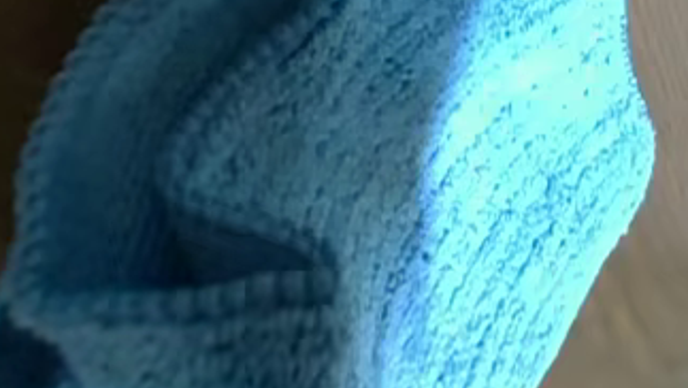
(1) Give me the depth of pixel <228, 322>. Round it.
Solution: Depth: 8 centimeters.
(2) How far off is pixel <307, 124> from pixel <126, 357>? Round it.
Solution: Looks like 4 centimeters.
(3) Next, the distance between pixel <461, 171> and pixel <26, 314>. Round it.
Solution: Looks like 8 centimeters.
